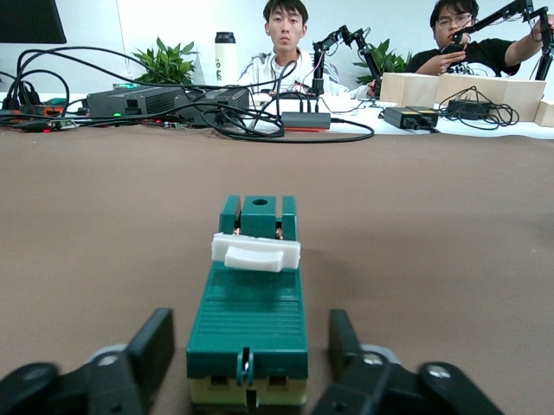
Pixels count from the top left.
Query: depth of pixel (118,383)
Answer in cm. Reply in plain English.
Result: It's roughly 9.2 centimeters from the lens.
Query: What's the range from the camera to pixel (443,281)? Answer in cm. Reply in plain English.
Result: It's about 20.3 centimeters away.
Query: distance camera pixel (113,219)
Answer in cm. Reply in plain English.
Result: The camera is 27.5 centimeters from pixel (113,219).
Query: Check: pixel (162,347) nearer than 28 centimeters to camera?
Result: Yep.
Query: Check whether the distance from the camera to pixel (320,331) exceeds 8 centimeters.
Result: Yep.
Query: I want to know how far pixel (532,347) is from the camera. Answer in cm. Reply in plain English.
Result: Looks like 15.6 centimeters.
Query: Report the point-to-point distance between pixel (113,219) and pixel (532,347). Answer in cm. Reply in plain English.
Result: Straight line: 28.7 centimeters.
